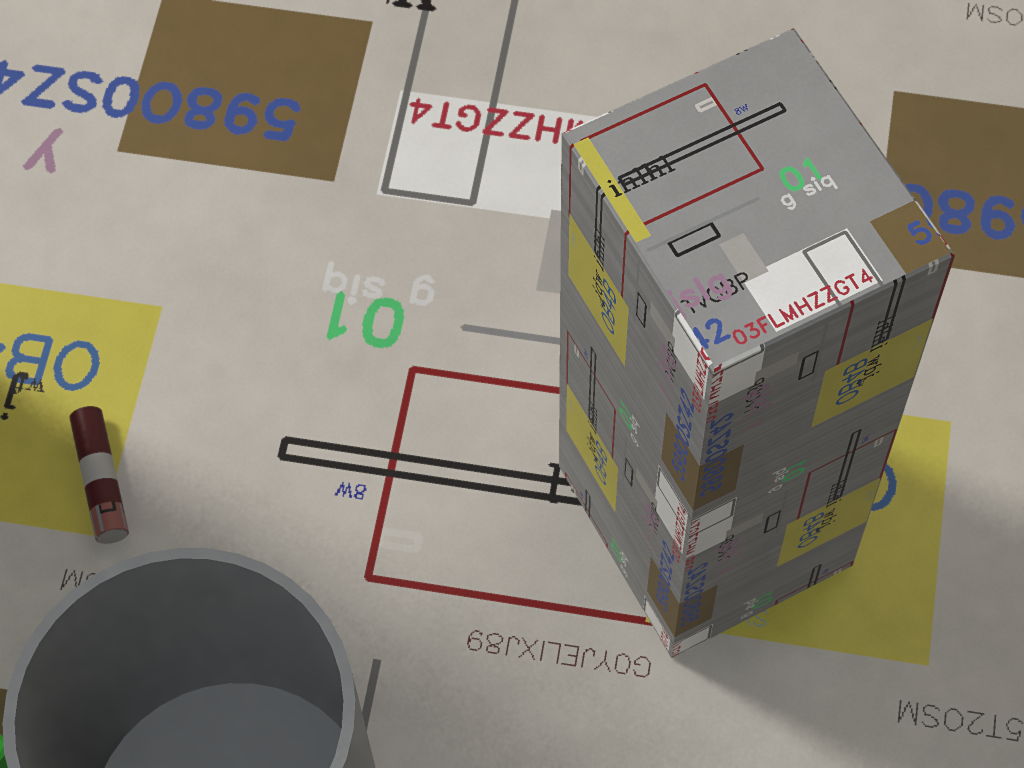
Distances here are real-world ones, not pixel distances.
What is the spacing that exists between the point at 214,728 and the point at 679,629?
0.463 ft

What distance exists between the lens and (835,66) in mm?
762

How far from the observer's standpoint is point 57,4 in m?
0.78

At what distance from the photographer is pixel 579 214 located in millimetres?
540

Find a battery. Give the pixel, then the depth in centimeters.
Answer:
[98, 475], 68.6 centimeters

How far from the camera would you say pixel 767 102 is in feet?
1.72

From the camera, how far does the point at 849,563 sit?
675 mm

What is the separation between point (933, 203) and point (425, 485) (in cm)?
19.6

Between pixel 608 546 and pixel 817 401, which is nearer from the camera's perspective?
pixel 817 401

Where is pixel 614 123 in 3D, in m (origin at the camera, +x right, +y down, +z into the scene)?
(0.024, -0.062, 0.523)

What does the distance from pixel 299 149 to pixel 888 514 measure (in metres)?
0.23

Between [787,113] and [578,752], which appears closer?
[787,113]

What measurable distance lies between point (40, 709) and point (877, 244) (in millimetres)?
249

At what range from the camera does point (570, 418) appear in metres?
0.65

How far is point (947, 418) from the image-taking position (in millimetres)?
701

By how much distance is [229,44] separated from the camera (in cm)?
77.0

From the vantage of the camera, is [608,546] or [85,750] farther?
[608,546]

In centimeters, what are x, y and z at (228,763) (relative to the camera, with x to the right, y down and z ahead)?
(-8.4, 11.2, 65.1)
